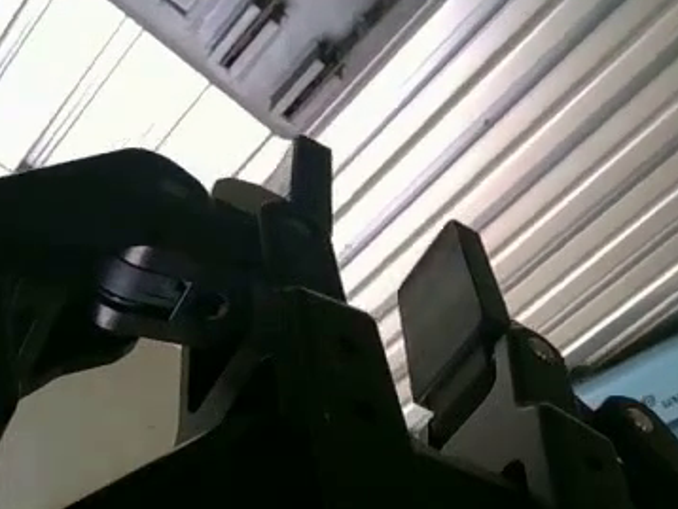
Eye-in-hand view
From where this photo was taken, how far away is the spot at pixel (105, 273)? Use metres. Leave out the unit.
0.094
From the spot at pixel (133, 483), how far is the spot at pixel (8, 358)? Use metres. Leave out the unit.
0.018
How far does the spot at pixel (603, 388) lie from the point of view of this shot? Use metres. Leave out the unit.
0.418
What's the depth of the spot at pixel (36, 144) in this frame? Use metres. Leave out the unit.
0.380
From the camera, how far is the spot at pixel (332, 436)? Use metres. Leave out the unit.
0.074
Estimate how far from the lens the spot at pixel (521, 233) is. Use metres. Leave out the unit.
0.401
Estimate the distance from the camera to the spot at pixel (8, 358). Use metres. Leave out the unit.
0.074
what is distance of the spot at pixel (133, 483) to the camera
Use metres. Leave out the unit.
0.070
